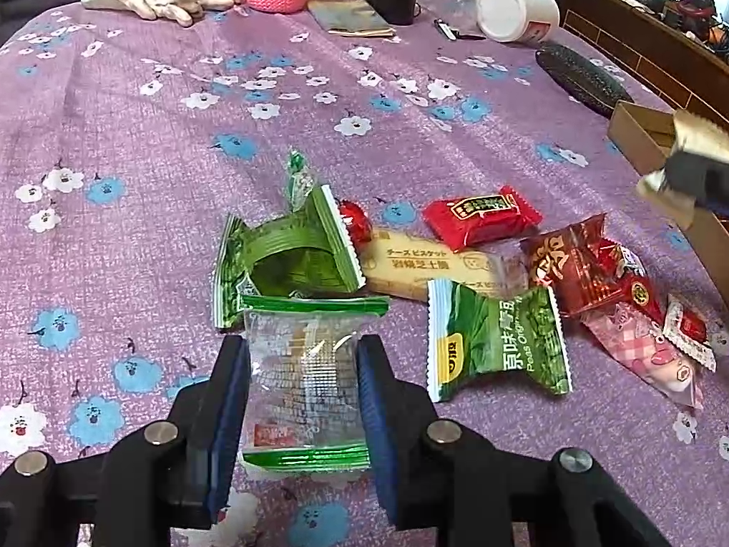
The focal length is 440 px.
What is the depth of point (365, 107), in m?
0.316
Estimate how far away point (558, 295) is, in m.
0.180
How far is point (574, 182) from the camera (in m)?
0.260
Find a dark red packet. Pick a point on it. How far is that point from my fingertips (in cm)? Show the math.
Where the fingertips would meet: pixel (301, 347), depth ≈ 13.1 cm
Dark red packet: pixel (466, 220), depth ≈ 21.3 cm
Ahead = object depth - fingertip depth = 21.3 - 13.1 = 8.2 cm
Right of the fingertips ≈ 8.4 cm
Down from the fingertips ≈ -4.1 cm
Straight-line distance = √(ahead² + right² + down²) = √(8.2² + 8.4² + (-4.1)²) = 12.4 cm
